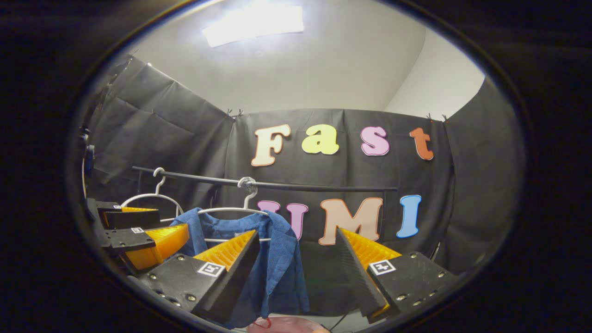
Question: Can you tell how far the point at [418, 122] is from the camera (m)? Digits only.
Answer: 0.786

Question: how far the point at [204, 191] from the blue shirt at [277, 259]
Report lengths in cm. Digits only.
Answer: 75.6

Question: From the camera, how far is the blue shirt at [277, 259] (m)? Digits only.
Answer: 0.317

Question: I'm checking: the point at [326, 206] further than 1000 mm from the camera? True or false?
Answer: False

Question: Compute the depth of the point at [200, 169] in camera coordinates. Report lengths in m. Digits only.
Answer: 0.806

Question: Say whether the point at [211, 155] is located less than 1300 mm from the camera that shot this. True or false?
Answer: True

